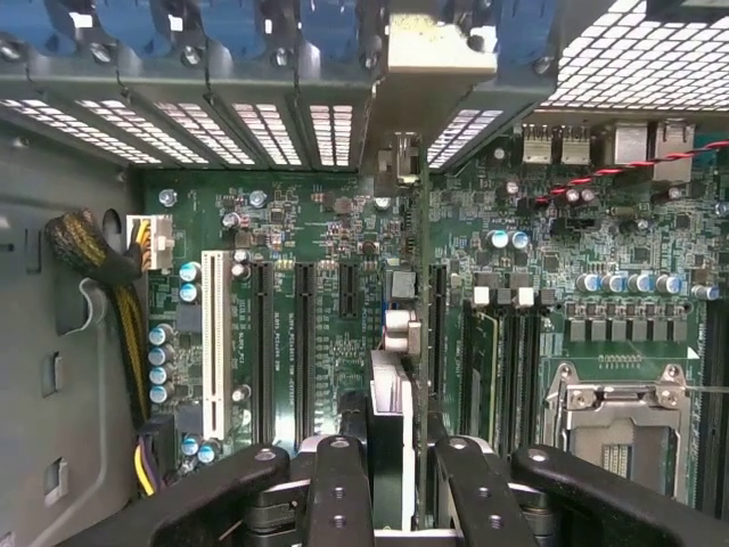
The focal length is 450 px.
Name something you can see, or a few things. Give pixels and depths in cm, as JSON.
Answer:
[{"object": "gpu", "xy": [392, 411], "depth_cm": 12.1}, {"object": "blue slot clips", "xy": [138, 23], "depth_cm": 9.1}]

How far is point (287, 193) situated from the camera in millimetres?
212

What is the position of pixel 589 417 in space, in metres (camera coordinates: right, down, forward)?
(0.111, 0.068, 0.218)

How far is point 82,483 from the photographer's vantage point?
0.172 metres

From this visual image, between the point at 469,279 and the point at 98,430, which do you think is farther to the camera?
the point at 469,279

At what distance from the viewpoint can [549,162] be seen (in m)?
0.201

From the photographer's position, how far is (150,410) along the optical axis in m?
0.211

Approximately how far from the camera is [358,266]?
0.703 feet

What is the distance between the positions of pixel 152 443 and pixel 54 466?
0.129ft

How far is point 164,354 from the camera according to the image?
0.671ft

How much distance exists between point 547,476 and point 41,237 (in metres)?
0.165

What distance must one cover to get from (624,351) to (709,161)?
0.336 ft

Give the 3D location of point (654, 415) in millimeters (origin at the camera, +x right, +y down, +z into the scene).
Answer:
(144, 67, 219)

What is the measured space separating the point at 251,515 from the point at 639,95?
185mm

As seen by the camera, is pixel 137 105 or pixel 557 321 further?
pixel 557 321

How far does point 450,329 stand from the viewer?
21.7 centimetres

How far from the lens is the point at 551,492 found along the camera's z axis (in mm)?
95

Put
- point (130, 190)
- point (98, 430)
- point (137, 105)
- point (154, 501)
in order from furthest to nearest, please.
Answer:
point (130, 190), point (98, 430), point (137, 105), point (154, 501)
